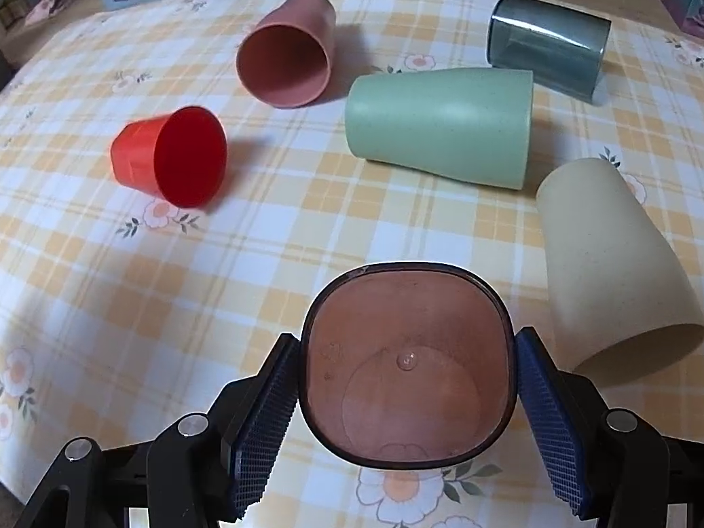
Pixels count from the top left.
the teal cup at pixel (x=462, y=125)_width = 6.1 centimetres.
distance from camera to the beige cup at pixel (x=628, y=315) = 13.8 centimetres.
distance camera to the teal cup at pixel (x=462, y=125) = 21.6 centimetres.
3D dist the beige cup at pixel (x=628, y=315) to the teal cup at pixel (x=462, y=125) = 12.9 centimetres.
